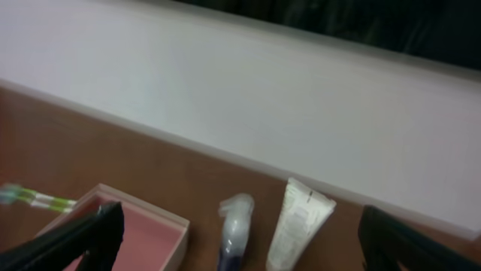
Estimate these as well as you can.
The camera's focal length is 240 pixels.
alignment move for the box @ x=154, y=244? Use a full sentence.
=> The sideways and vertical offset from the gripper's axis to the box @ x=154, y=244 is 16.3 cm to the left and 31.6 cm down.
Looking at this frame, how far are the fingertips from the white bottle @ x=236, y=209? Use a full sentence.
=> Distance from the claw tips to the white bottle @ x=236, y=209 is estimated at 30.8 cm.
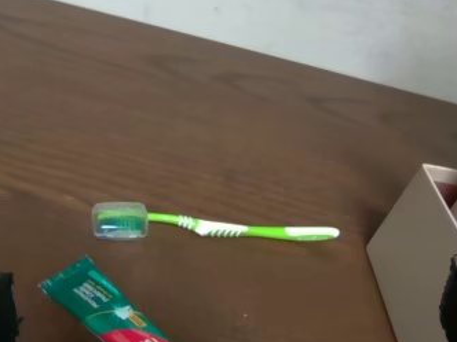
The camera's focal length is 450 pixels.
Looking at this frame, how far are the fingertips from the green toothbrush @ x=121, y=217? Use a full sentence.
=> Distance from the claw tips to the green toothbrush @ x=121, y=217 is estimated at 22.3 cm.
